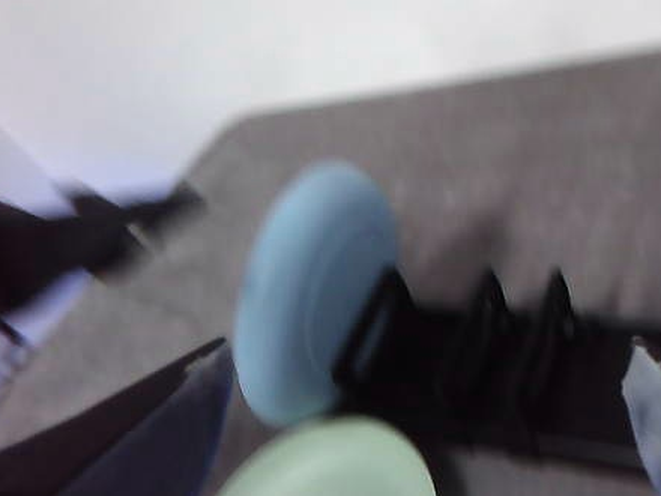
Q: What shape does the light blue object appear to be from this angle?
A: A rounded oval
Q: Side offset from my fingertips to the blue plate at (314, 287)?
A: Probably 7.7 cm left.
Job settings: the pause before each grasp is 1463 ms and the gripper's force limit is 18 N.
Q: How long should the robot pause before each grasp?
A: 1463 ms
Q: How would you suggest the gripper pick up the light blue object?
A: Pinch it gently by the rim
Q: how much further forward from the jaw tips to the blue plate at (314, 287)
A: Still 28.9 cm.
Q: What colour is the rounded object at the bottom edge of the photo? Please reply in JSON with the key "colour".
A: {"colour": "light green"}
